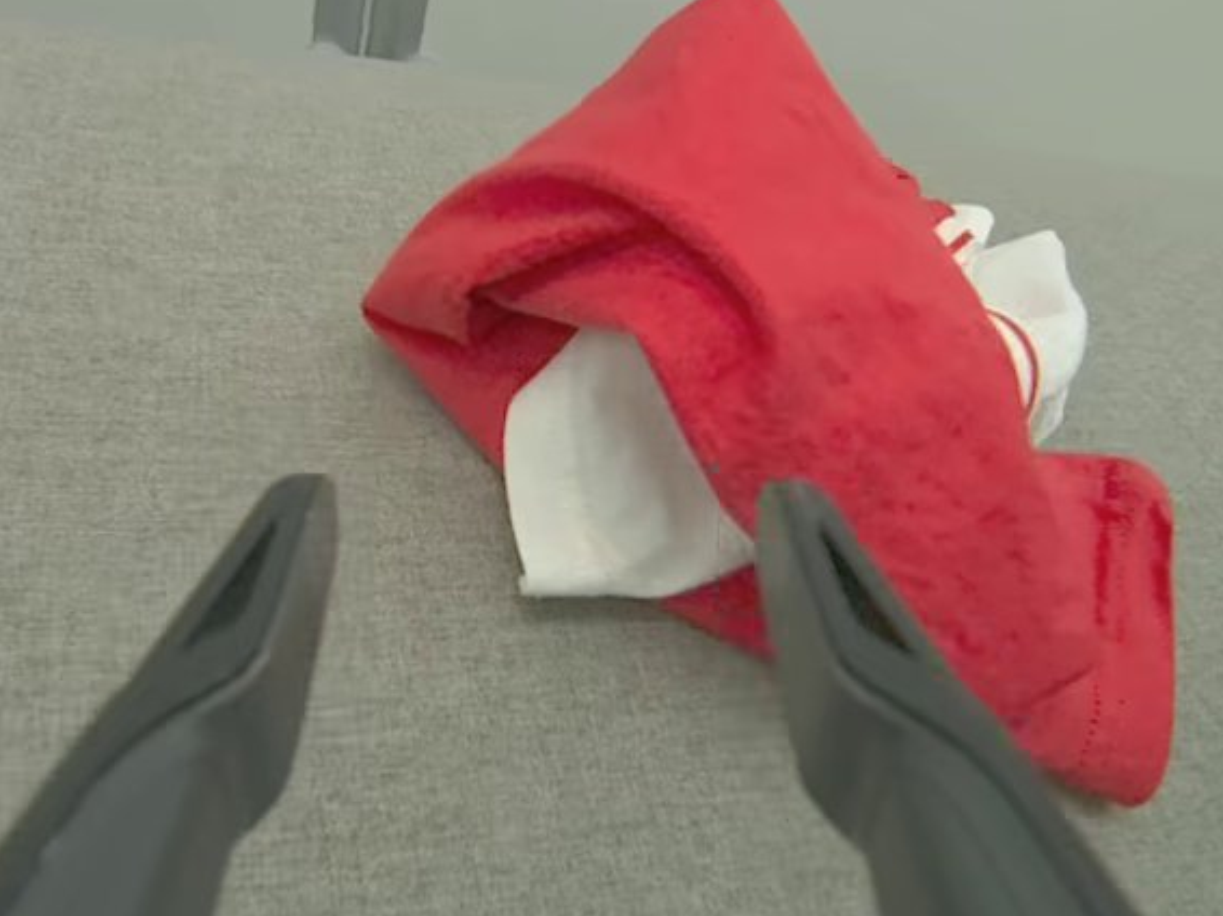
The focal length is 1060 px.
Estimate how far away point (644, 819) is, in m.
0.199
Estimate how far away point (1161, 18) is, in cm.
83.7
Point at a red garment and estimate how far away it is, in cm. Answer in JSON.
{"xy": [699, 217], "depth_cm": 19.0}
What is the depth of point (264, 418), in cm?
24.6
